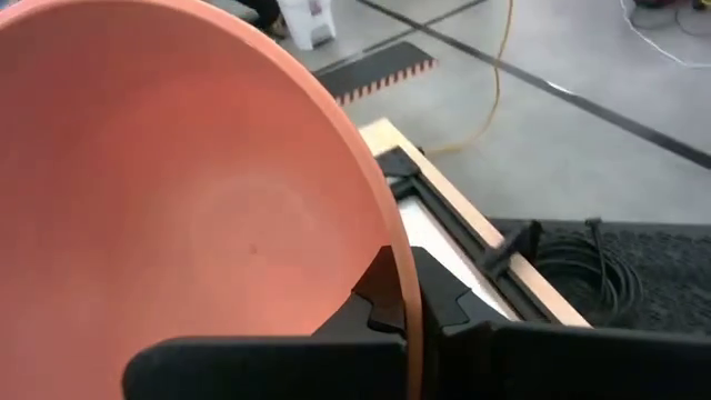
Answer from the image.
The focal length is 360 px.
The surface at x=118, y=206: more than 0.2 m from the lens or not?
No
What's the distance to the surface at x=360, y=113 from the camera position? Round it.
Around 2.1 m
Depth of the surface at x=607, y=176 from the viewer? Round it.
Around 1.4 m
